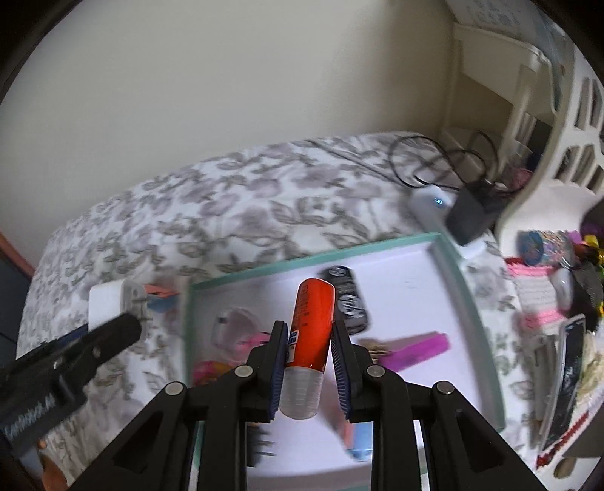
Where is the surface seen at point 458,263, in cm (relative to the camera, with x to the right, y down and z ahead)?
(16.3, -0.3, 21.1)

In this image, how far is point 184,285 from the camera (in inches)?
10.86

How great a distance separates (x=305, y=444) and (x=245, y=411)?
6.15 inches

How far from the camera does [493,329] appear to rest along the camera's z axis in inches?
7.70

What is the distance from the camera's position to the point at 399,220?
285 mm

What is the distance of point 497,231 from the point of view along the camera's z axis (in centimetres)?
25.1

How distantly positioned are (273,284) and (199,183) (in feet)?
0.900

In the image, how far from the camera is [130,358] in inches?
9.06

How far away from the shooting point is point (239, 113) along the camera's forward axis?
0.377 m

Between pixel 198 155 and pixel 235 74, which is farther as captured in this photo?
pixel 198 155

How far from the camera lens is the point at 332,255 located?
0.790ft

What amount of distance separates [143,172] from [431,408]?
0.634 metres

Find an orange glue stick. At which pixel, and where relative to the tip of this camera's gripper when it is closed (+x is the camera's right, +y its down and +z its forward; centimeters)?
(312, 340), offset (0.2, -0.1, -2.2)

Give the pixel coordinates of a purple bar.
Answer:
(419,349)

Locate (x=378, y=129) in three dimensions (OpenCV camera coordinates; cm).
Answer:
(15.9, -30.1, 43.2)

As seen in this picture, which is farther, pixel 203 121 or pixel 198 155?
pixel 198 155

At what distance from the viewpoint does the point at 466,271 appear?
0.776 ft

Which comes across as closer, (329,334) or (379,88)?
(329,334)

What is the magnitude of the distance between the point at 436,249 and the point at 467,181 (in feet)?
0.731
